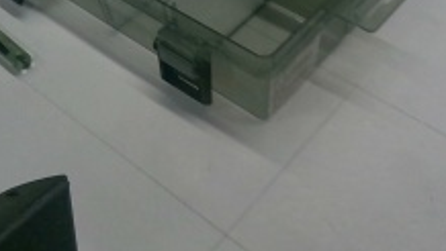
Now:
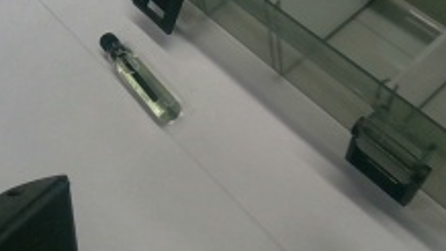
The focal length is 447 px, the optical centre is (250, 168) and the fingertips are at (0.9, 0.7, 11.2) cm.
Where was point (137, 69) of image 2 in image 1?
out of view
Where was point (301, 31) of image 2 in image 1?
out of view
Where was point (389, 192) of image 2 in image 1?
[194, 97]
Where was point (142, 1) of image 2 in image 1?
out of view
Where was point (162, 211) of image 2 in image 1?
[16, 136]
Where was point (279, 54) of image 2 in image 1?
[108, 10]
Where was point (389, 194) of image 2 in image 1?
[195, 99]
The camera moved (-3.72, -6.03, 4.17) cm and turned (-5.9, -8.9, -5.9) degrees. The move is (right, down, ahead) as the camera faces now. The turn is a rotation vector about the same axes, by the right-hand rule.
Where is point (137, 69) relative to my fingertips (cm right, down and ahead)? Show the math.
Match in image 1: out of view, so can't triangulate
Estimated depth ≈ 18.6 cm
Right of the camera = (x − centre x) × depth / focal length = (137 − 250) × 18.6 / 447 = -4.7 cm
Down from the camera = (y − centre y) × depth / focal length = (69 − 168) × 18.6 / 447 = -4.1 cm
Offset = (right, down, depth) − fingertips = (-4.7, -4.1, 18.6) − (0.9, 0.7, 11.2) = (-5.6, -4.8, 7.4) cm
Between the fingers? no
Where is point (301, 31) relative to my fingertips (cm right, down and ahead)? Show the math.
Match in image 1: out of view, so can't triangulate
Estimated depth ≈ 14.1 cm
Right of the camera = (x − centre x) × depth / focal length = (301 − 250) × 14.1 / 447 = 1.6 cm
Down from the camera = (y − centre y) × depth / focal length = (31 − 168) × 14.1 / 447 = -4.3 cm
Offset = (right, down, depth) − fingertips = (1.6, -4.3, 14.1) − (0.9, 0.7, 11.2) = (0.7, -5.0, 2.9) cm
Between the fingers? no
